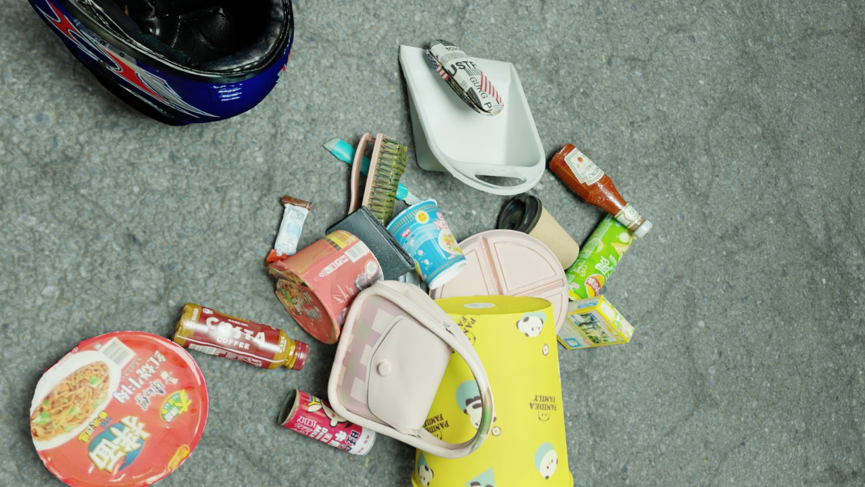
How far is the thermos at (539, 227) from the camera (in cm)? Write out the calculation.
Edge pixels: (502, 207), (578, 254)
True size parallel to the image plane ~ 15.1 cm
Size in pixels = sqrt((578 - 502)**2 + (254 - 207)**2) = 89 px
Focal length ~ 620 px
Distance from the camera = focal length * true size / size in pixels = 620 * 15.1 / 89 = 105.2 cm
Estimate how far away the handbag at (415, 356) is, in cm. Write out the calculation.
Edge pixels: (336, 345), (494, 410)
True size parallel to the image plane ~ 21.7 cm
Size in pixels = sqrt((494 - 336)**2 + (410 - 345)**2) = 171 px
Distance from the camera = focal length * true size / size in pixels = 620 * 21.7 / 171 = 78.7 cm
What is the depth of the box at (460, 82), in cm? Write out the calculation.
Edge pixels: (432, 41), (498, 113)
True size parallel to the image plane ~ 15.6 cm
Size in pixels = sqrt((498 - 432)**2 + (113 - 41)**2) = 98 px
Distance from the camera = focal length * true size / size in pixels = 620 * 15.6 / 98 = 98.7 cm
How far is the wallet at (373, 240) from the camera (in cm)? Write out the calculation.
Edge pixels: (343, 218), (412, 271)
True size parallel to the image plane ~ 12.7 cm
Size in pixels = sqrt((412 - 343)**2 + (271 - 218)**2) = 87 px
Distance from the camera = focal length * true size / size in pixels = 620 * 12.7 / 87 = 90.5 cm
